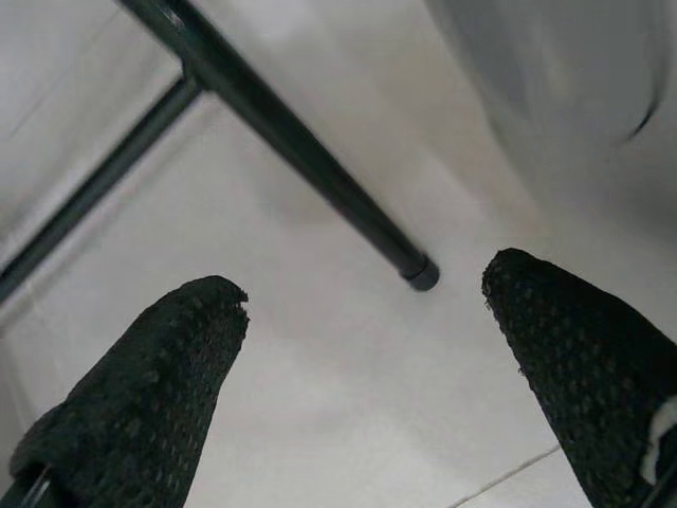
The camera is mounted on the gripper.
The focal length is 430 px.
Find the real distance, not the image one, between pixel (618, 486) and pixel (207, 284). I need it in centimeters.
7.9
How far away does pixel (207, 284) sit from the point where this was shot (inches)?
3.6
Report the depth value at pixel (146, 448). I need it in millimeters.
61
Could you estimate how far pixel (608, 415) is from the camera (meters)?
0.063
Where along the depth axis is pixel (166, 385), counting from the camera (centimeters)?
6.5
